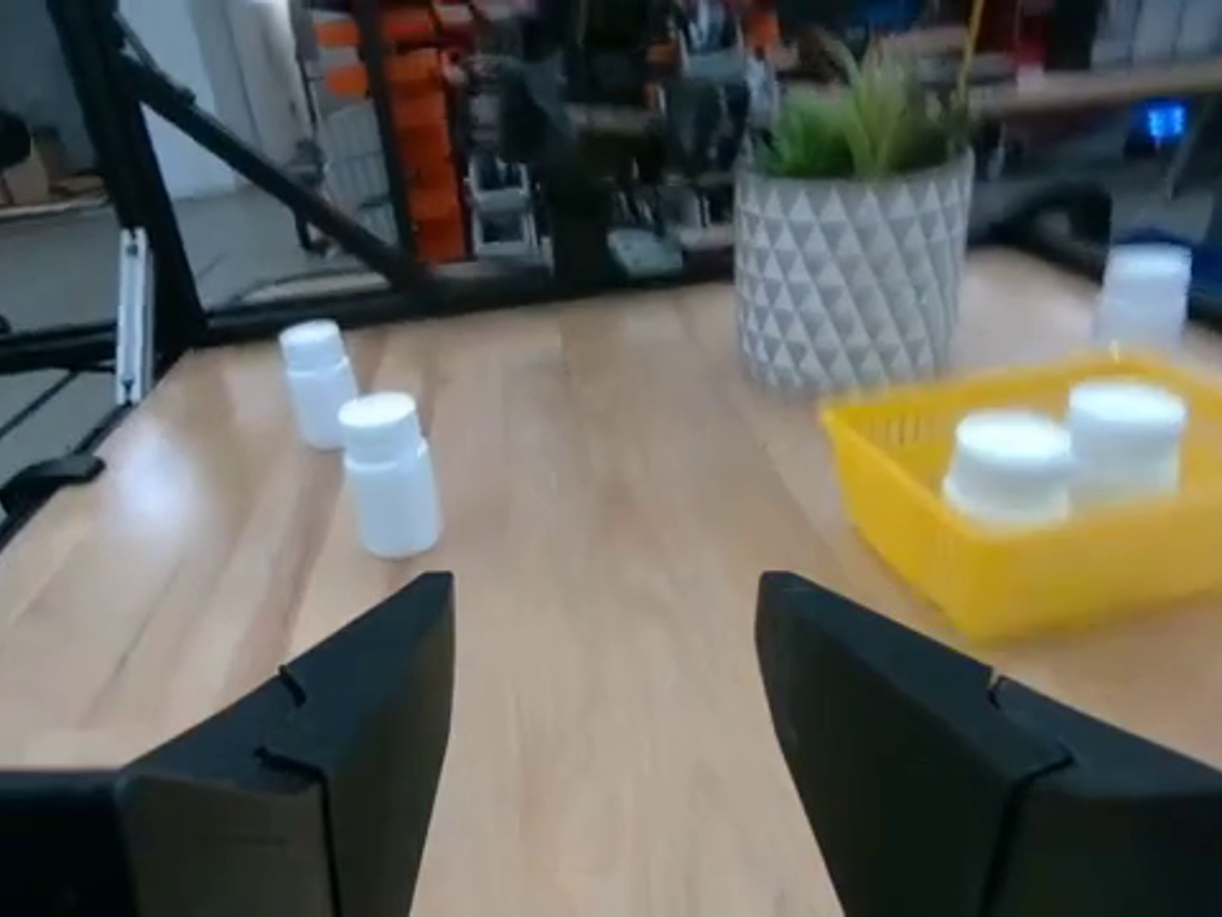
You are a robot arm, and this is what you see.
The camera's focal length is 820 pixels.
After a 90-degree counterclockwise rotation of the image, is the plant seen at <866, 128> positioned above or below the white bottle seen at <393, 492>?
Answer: above
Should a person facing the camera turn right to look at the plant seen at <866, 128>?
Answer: no
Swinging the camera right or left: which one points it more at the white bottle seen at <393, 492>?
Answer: left
